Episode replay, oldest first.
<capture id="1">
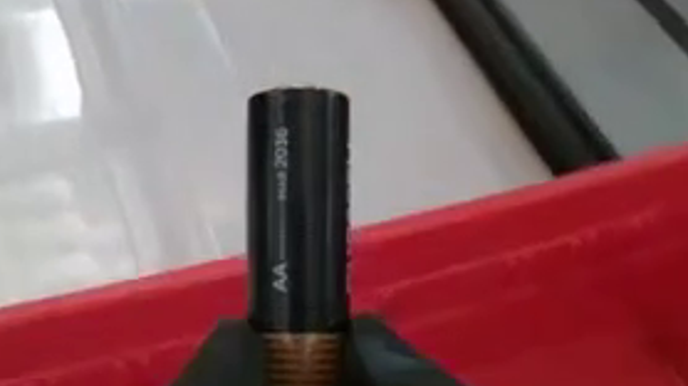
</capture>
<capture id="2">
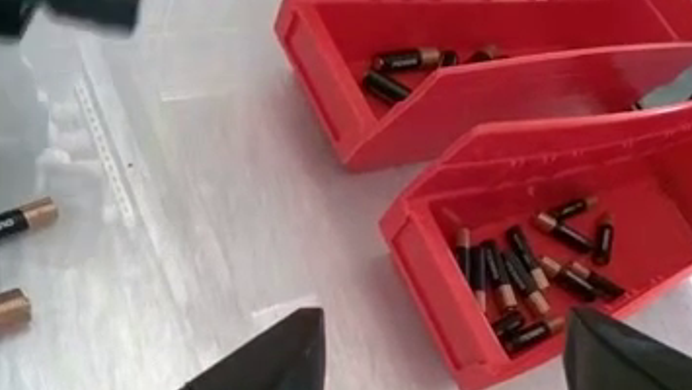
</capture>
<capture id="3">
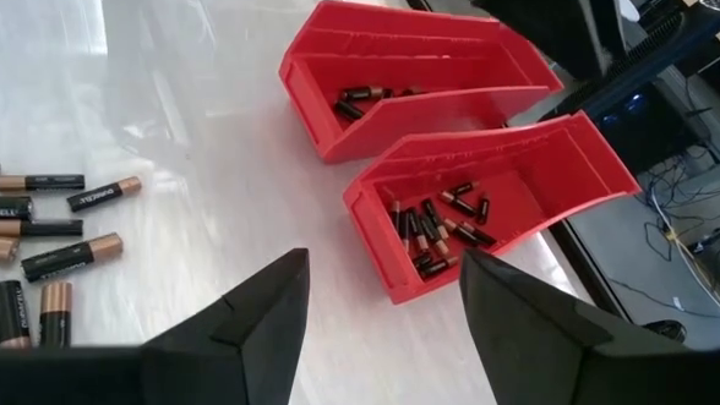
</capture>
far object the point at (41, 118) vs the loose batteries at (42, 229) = the point at (41, 118)
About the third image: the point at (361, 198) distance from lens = 30.4 cm
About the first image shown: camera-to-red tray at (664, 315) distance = 31.4 cm
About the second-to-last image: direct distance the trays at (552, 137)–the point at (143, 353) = 21.3 cm
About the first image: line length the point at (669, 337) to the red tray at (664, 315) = 0.9 cm
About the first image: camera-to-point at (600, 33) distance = 187.7 cm
